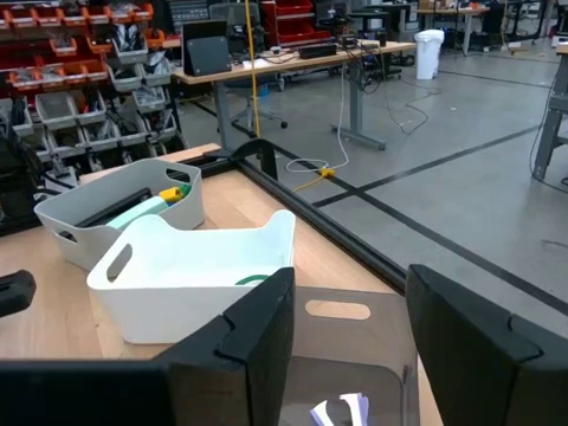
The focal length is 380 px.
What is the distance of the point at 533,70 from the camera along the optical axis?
488.3 centimetres

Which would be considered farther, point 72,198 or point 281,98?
point 281,98

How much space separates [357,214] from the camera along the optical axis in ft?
7.321

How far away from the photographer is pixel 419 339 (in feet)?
0.304

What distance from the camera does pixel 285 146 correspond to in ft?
11.014

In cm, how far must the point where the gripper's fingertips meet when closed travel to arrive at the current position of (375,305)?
22.7

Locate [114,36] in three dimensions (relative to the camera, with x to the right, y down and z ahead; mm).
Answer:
(-892, -935, 2094)

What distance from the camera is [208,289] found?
0.350 meters

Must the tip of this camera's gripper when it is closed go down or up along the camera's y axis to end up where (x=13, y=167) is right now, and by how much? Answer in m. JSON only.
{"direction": "up", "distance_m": 0.087}

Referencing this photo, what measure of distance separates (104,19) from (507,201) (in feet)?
8.101

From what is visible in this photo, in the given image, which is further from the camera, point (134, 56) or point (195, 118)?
point (195, 118)

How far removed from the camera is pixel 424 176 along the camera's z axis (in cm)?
259.5

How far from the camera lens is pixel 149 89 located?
2.233 meters

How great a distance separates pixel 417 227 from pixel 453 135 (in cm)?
159.1

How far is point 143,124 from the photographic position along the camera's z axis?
2.280 m

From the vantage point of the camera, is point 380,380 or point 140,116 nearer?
point 380,380

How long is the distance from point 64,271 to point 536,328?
58.2 centimetres

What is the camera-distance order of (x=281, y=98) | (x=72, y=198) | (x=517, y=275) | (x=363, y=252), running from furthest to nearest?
(x=281, y=98)
(x=517, y=275)
(x=72, y=198)
(x=363, y=252)

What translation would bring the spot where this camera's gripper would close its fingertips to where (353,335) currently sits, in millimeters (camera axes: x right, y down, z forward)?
(43, 90, 231)

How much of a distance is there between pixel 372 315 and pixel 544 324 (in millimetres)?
1437

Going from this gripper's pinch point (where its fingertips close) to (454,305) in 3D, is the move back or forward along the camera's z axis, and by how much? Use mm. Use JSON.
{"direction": "back", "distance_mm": 33}

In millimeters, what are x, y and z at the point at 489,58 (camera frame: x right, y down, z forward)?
(3199, -2405, 5713)

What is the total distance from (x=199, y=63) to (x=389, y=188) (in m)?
1.384

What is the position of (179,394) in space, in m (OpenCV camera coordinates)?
(-0.010, 0.017, 0.037)

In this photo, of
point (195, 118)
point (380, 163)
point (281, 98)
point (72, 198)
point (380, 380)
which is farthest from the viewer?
point (281, 98)

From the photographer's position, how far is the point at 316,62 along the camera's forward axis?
100.91 inches

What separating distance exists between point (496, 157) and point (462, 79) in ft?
8.811
